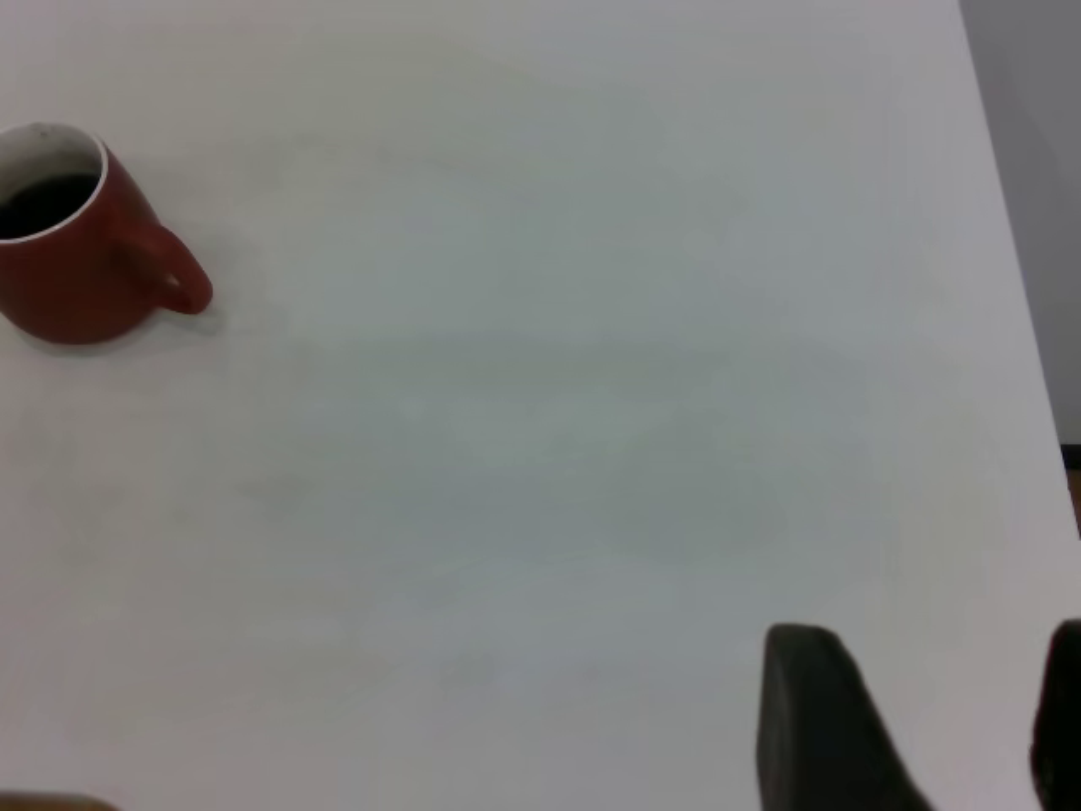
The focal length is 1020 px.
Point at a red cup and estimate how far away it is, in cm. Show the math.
Location: (85, 277)
Endpoints: (106, 147), (106, 338)
Size in the image = 338 - 147 = 191 px
True size ~ 10.3 cm
Distance = focal length * true size / size in the image = 1020 * 10.3 / 191 = 55.0 cm
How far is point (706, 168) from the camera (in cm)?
62.1
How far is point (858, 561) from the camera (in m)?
0.50
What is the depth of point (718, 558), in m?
0.50
